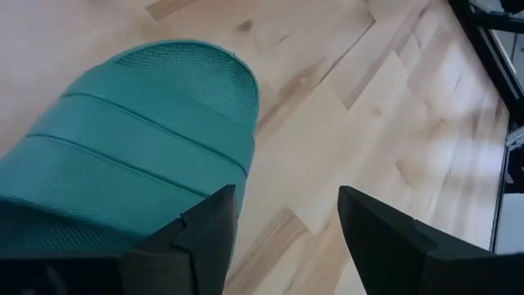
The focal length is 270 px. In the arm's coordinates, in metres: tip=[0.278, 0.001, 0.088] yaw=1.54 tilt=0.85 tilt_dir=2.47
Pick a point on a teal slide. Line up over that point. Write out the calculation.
Teal slide: pixel (139, 143)
Where the gripper would land: (206, 209)
Gap right in the picture ≈ -0.055 m
Gap up in the picture ≈ 0.021 m
Picture right, in the arm's axes = (cos(yaw), sin(yaw)) = (cos(1.54), sin(1.54)) = (0.031, 1.000)
Picture up, in the arm's axes = (-sin(yaw), cos(yaw)) = (-1.000, 0.031)
Move = gap right × picture right + gap up × picture up = -0.055 × (0.031, 1.000) + 0.021 × (-1.000, 0.031) = (-0.023, -0.054) m
Target = tip + move = (0.278, 0.001) + (-0.023, -0.054) = (0.255, -0.053) m
Length of the move = √((-0.023)² + (-0.054)²) = 0.059 m
Lined up before the move (within 0.02 m)? 0.059 ≥ 0.02, so no
